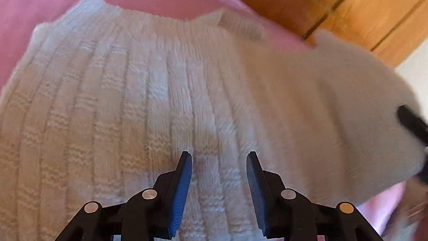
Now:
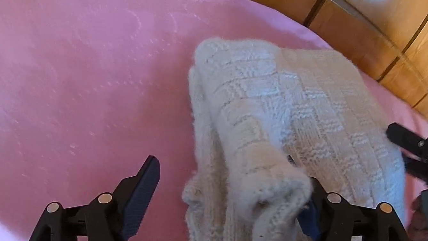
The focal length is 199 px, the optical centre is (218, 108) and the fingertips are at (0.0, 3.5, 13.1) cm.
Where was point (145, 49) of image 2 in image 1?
[6, 21]
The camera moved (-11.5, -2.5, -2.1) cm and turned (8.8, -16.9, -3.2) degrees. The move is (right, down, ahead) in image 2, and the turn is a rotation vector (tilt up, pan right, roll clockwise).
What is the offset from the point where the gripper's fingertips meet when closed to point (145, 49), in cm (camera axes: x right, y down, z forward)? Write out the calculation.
Match in image 1: (6, 21)
Lens distortion: too large to triangulate
Depth ~ 21.0 cm
Right of the camera ~ -8.5 cm
Down from the camera ~ -6.8 cm
From the fingertips = (right, down, depth) - fingertips = (-8.5, -6.8, 21.0) - (0.0, 3.5, 13.1) = (-8.5, -10.3, 7.9) cm
Between the fingers? no
